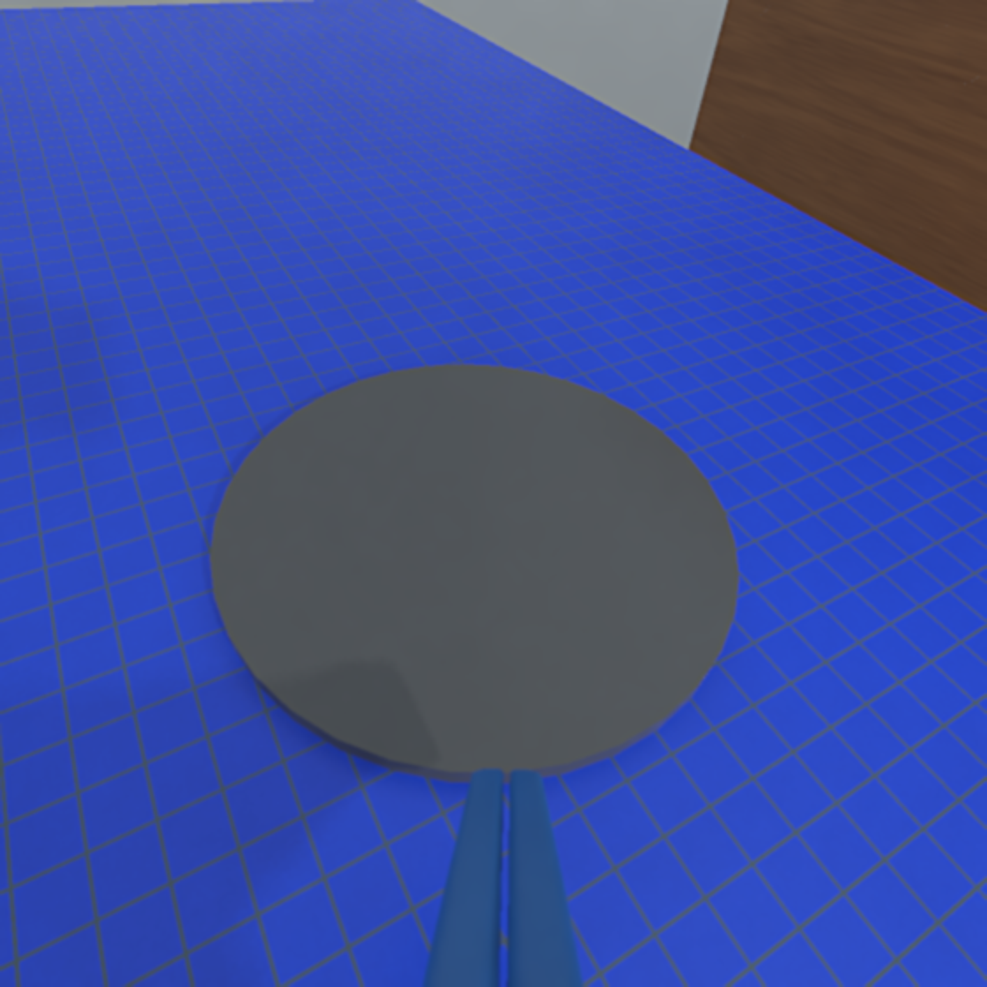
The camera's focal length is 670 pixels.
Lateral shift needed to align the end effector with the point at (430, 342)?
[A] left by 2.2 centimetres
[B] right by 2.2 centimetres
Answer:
A
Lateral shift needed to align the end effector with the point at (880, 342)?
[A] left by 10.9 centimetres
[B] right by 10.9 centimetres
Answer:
B
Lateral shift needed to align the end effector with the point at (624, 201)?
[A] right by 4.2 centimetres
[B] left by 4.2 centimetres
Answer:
A
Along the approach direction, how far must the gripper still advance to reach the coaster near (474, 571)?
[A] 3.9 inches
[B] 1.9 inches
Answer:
B
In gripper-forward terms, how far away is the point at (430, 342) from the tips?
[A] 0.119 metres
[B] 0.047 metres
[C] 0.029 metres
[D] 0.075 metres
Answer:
A
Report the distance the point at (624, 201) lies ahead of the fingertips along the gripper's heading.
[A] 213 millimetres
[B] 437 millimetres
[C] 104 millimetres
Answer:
A
